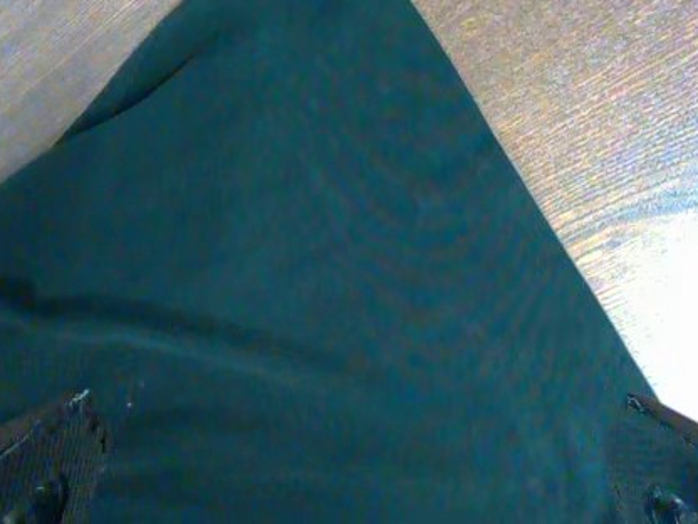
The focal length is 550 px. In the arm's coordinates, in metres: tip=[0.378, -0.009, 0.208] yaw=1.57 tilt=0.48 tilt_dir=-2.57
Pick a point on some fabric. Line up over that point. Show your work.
Fabric: at (267, 262)
Going straight down, the gripper lands at: (461, 272)
Error right in the picture: about -0.116 m
Error up in the picture: about 0.002 m
Picture right, in the arm's axes = (cos(yaw), sin(yaw)) = (cos(1.57), sin(1.57)) = (0.001, 1.000)
Picture up, in the arm's axes = (-sin(yaw), cos(yaw)) = (-1.000, 0.001)
Move = error right * picture right + error up * picture up = -0.116 * (0.001, 1.000) + 0.002 * (-1.000, 0.001) = (-0.002, -0.116) m
Target = tip + move = (0.378, -0.009) + (-0.002, -0.116) = (0.376, -0.125) m
Length of the move = sqrt((-0.002)^2 + (-0.116)^2) = 0.116 m
Lined up before the move (within 0.02 m)? 0.116 >= 0.02, so no
